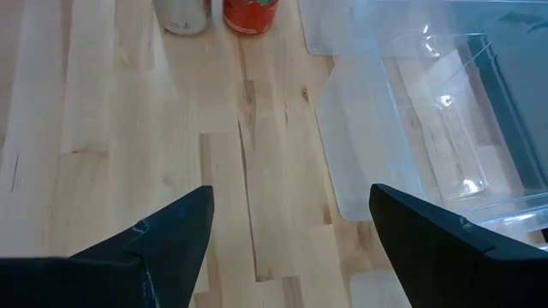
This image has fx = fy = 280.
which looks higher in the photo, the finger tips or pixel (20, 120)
pixel (20, 120)
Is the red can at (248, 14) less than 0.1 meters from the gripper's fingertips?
no
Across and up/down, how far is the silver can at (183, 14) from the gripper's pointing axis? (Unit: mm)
106 millimeters to the left, then 90 millimeters up
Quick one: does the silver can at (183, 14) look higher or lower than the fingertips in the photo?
higher
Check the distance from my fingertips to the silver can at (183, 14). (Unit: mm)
273 millimeters
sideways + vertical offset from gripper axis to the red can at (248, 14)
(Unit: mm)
37 millimeters to the left, then 91 millimeters up
